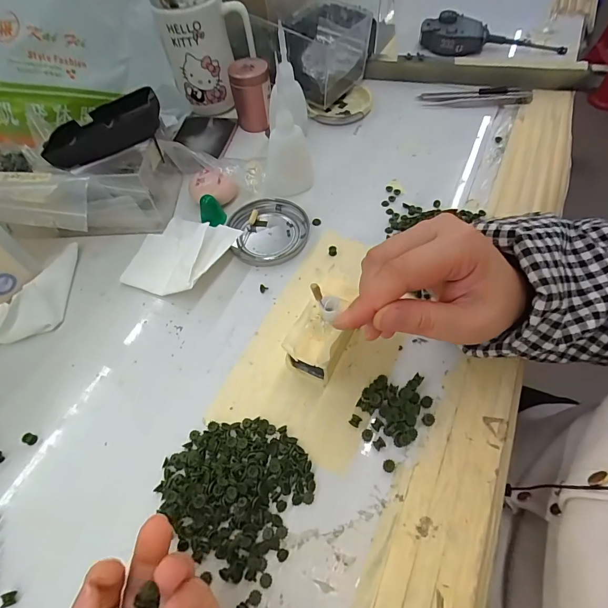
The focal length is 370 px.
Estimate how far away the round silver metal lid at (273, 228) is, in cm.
35.9
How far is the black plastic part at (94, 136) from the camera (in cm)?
34.5
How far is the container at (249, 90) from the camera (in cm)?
43.2
